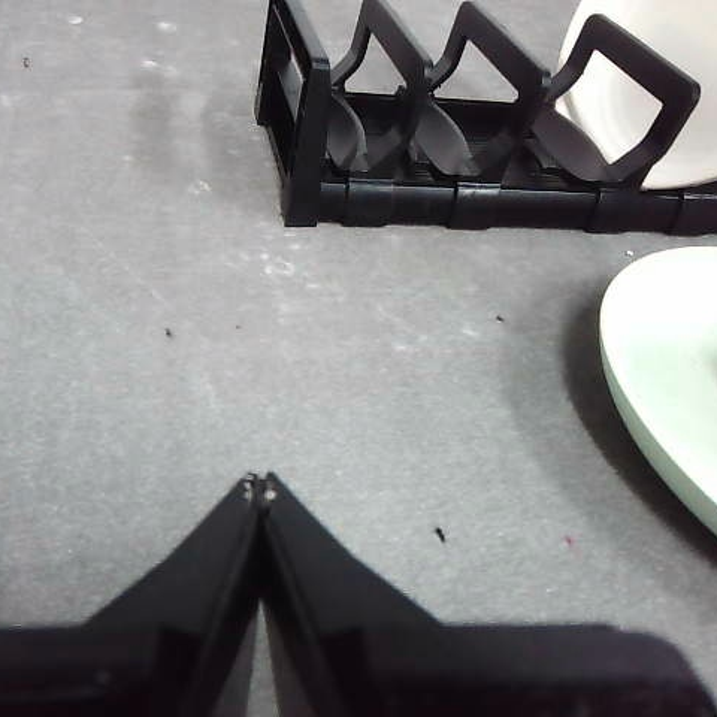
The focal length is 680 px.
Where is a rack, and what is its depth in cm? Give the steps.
Location: (451, 182)
Edges: (255, 110), (684, 121)
Span in the image = √((684 − 255)² + (121 − 110)²) = 429 px
Actual span ≈ 22.4 cm
Depth = focal length × actual span / span in the image = 680 × 22.4 / 429 = 35.5 cm
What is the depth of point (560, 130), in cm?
39.9
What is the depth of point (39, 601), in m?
0.188
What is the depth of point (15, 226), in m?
0.307
